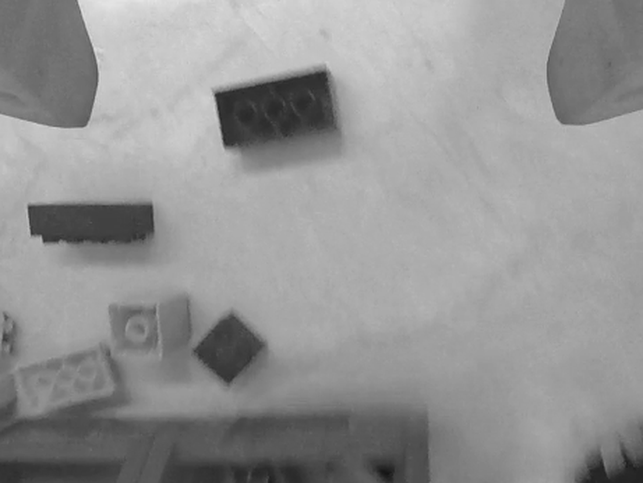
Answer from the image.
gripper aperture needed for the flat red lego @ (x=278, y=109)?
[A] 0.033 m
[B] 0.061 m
[A]
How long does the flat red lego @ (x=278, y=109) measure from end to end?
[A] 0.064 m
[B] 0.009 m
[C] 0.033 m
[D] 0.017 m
[A]
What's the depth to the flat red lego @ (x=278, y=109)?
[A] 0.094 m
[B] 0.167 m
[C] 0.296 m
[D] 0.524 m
[C]
